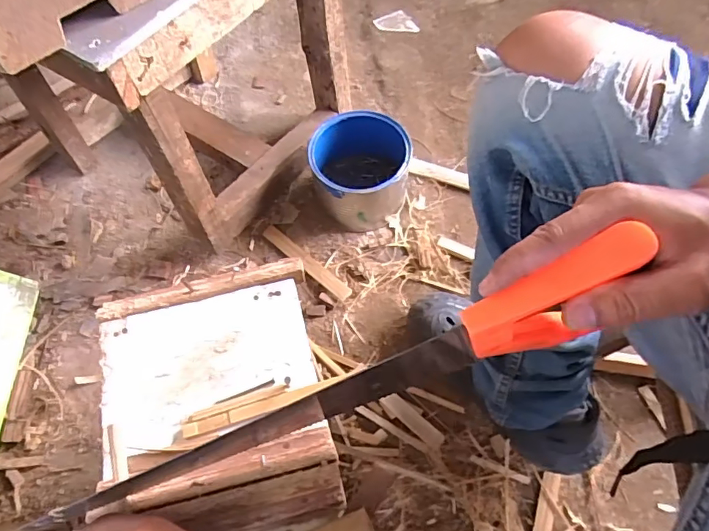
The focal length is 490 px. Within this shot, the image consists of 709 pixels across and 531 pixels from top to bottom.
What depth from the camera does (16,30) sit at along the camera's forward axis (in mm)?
397

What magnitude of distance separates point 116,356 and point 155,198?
1.603ft

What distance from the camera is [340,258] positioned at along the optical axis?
2.560 ft

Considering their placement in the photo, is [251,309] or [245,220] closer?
[251,309]

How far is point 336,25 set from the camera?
72.5 cm

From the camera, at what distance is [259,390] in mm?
390

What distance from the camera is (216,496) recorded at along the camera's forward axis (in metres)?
0.330

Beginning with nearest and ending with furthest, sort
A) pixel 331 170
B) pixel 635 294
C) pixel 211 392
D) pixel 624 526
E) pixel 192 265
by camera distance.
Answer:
pixel 635 294
pixel 211 392
pixel 624 526
pixel 192 265
pixel 331 170

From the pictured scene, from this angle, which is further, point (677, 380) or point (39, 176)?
point (39, 176)

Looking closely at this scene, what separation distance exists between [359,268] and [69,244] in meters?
0.490

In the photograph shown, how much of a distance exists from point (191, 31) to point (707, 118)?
1.524ft

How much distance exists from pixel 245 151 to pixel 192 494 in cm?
59.6

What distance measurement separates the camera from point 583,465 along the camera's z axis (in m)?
0.596

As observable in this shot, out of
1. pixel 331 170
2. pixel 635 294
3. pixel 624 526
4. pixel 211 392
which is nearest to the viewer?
pixel 635 294

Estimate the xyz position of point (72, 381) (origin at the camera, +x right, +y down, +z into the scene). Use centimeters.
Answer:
(-41.4, 17.0, 68.1)

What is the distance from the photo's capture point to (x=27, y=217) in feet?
2.641

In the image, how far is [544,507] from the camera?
633 millimetres

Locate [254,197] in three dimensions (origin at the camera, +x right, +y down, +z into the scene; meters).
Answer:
(-0.163, -0.110, 0.771)

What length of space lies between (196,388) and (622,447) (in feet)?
1.845

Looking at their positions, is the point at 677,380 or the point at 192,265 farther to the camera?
the point at 192,265

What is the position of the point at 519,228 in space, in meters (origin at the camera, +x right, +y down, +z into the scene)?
(0.155, -0.036, 0.481)

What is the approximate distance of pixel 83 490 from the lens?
62.1cm

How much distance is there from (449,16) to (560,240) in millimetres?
962
